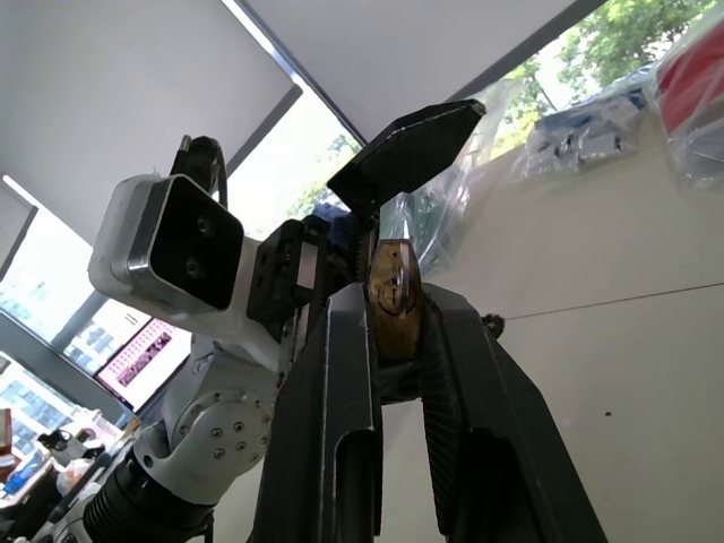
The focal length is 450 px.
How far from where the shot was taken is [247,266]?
0.583 ft

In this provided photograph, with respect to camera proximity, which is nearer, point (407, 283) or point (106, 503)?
point (407, 283)

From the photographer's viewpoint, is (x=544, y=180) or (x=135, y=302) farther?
(x=544, y=180)

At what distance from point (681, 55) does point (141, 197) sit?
1.381 ft

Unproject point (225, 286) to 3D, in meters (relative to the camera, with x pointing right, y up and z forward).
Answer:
(-0.048, -0.006, 0.164)

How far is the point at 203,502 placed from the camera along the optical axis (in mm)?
217

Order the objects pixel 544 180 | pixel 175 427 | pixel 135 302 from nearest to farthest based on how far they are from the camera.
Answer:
pixel 135 302 < pixel 175 427 < pixel 544 180

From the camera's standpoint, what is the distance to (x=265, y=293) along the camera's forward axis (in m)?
0.163

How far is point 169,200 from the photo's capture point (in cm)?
14.7

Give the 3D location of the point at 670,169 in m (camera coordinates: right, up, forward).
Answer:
(0.257, 0.084, 0.360)

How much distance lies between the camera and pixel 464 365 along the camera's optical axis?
0.223 ft

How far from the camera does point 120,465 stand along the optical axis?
0.220 m

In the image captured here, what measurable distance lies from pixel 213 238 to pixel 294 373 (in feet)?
0.350

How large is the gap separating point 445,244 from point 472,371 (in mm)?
459

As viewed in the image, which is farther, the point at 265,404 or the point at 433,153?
the point at 265,404

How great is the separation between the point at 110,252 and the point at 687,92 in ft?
1.243

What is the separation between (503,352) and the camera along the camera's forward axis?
7.2 cm

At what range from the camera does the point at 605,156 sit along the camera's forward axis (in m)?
0.419

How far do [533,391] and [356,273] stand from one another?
113 mm

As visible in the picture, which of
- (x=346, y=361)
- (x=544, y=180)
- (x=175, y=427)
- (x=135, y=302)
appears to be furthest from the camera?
(x=544, y=180)

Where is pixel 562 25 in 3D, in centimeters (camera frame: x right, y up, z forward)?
(29.7, 35.3, 63.2)

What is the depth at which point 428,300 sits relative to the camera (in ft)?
0.288

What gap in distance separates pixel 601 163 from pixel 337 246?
399 mm
